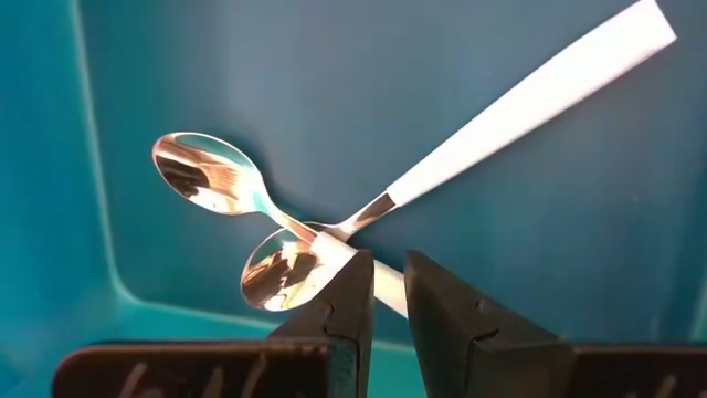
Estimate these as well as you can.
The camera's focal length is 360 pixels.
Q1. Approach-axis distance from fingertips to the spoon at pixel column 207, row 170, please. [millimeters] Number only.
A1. 33

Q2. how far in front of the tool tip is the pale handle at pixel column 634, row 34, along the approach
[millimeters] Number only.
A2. 7

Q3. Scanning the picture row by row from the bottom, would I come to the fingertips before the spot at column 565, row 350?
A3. no

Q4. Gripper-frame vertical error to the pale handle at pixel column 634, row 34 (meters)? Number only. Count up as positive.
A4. 0.065

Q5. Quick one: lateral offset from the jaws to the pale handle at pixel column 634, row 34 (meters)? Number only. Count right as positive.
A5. 0.063

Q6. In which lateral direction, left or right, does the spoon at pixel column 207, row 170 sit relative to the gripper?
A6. left

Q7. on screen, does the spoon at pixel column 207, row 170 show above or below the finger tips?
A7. above

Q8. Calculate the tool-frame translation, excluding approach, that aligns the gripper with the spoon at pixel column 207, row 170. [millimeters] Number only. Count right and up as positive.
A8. -66, 21

